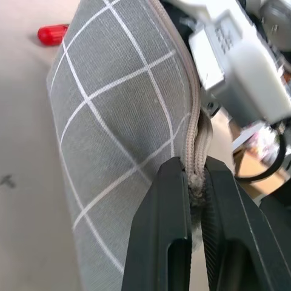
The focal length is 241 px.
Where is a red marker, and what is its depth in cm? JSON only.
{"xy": [52, 35], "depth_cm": 24.1}
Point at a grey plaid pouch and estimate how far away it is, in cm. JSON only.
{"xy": [119, 120], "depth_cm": 10.9}
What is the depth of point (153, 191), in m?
0.073
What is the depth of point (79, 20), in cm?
12.8
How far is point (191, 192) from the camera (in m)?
0.081
